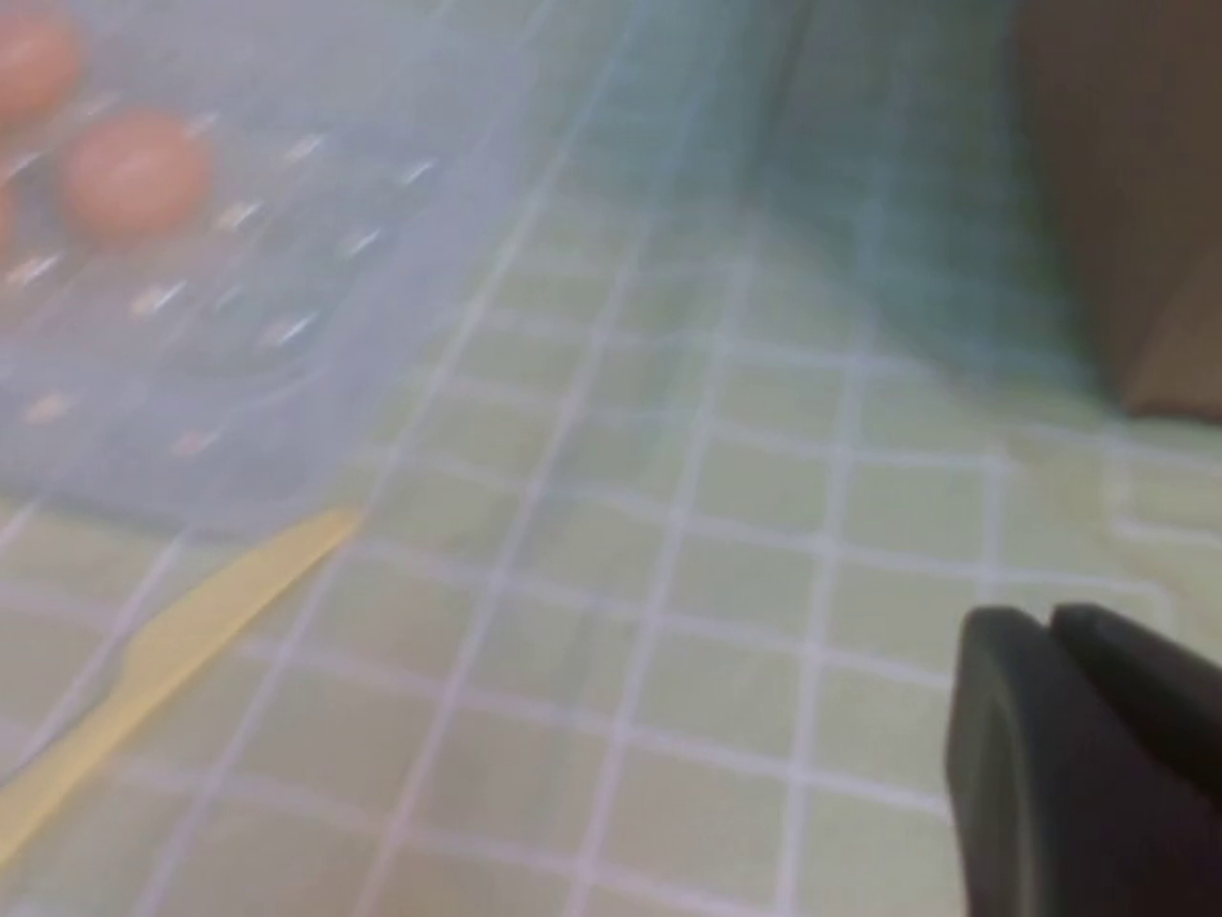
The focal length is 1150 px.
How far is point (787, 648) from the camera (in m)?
0.329
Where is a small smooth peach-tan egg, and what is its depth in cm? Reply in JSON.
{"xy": [138, 170], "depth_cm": 41.8}
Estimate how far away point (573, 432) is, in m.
0.388
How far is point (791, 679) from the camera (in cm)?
32.2
